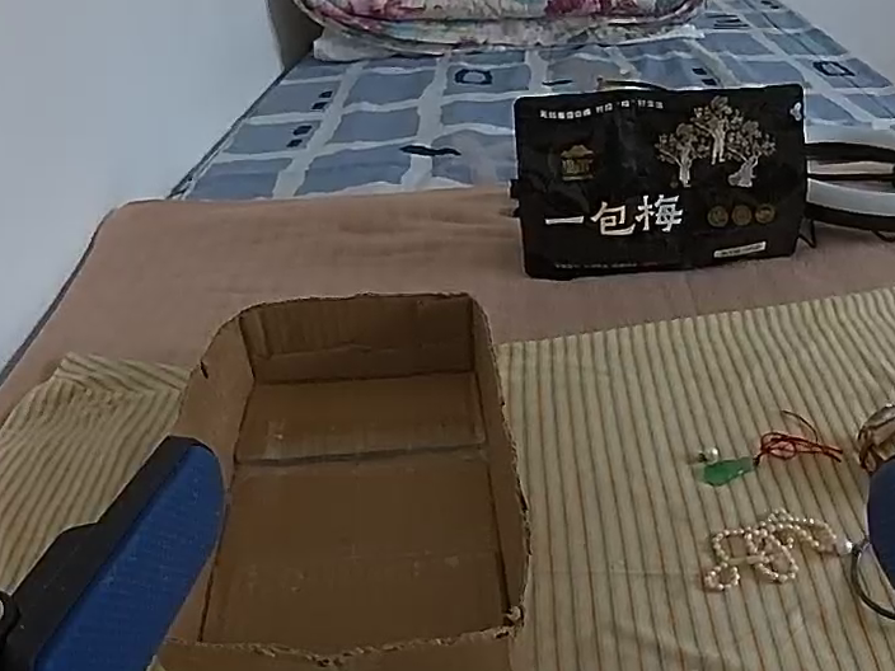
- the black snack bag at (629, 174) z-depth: 61.1 centimeters
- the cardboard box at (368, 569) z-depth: 36.7 centimeters
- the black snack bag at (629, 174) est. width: 14.5 centimeters
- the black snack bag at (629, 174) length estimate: 23.5 centimeters
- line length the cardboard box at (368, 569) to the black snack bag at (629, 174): 36.2 centimeters
